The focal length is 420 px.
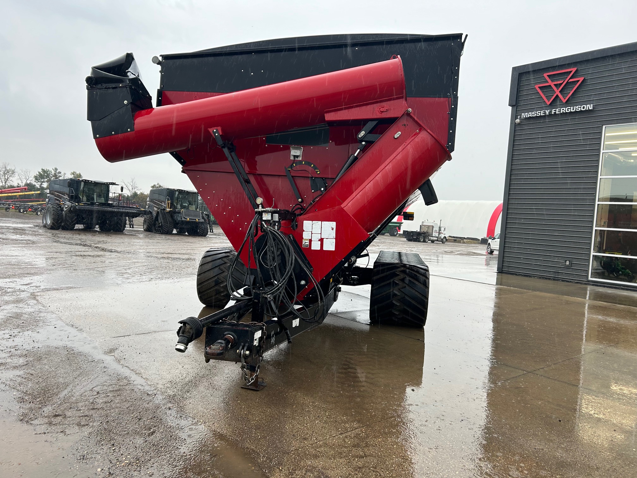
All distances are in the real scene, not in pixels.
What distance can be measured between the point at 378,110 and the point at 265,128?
3.48ft

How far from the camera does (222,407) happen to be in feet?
9.52

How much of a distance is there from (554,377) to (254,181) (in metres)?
3.47

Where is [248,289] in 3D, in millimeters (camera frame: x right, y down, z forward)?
(-681, 487, 4066)

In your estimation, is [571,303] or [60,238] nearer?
[571,303]

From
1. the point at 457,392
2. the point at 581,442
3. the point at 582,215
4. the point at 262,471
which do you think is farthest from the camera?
the point at 582,215

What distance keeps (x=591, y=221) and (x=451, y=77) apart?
10761 millimetres

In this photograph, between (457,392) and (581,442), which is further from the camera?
(457,392)

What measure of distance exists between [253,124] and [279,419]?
8.37ft

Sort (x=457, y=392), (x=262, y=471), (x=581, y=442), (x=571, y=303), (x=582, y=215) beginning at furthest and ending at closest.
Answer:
1. (x=582, y=215)
2. (x=571, y=303)
3. (x=457, y=392)
4. (x=581, y=442)
5. (x=262, y=471)

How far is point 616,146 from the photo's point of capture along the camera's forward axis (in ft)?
39.7

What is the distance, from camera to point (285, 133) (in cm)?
418

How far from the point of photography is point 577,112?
1277 cm

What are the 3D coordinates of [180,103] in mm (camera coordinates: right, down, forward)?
(-1387, -1362, 4203)

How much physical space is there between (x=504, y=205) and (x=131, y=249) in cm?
1289

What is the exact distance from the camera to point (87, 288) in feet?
22.2

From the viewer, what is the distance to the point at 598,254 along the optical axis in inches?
484

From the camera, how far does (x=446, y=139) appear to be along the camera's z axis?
13.5 ft

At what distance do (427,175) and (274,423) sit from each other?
263 cm

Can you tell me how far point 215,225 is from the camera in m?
41.1

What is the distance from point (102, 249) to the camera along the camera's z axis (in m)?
13.4

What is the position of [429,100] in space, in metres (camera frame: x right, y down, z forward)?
(1.09, -1.35, 4.09)

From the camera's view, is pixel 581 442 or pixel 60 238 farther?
pixel 60 238
